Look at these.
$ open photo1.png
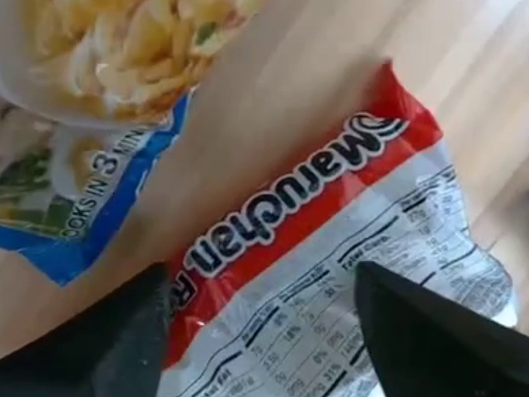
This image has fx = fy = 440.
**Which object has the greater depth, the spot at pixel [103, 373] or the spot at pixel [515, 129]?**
the spot at pixel [515, 129]

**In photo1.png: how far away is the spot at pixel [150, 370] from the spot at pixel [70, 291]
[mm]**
38 mm

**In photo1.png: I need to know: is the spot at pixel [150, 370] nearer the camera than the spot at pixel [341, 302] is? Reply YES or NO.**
YES

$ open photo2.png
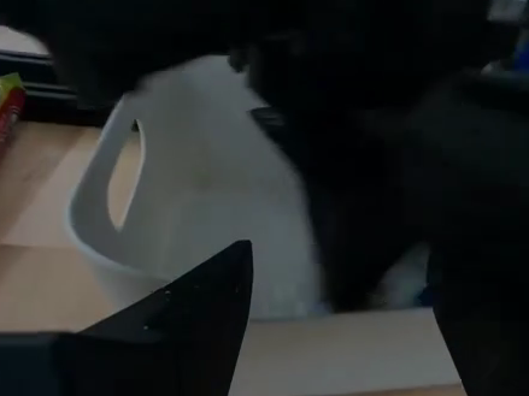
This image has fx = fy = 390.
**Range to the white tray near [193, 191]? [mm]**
236 mm

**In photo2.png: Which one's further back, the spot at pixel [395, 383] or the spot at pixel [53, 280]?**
the spot at pixel [53, 280]

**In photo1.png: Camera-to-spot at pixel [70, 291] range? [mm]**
108 mm

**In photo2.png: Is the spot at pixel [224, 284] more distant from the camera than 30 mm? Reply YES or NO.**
YES

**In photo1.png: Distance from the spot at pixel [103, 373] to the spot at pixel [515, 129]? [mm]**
152 mm

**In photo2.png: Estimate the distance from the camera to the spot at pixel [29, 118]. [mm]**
281 mm

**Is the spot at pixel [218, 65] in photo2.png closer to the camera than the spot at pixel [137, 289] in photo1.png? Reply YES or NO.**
NO

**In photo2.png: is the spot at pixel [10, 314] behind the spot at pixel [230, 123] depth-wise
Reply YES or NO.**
NO

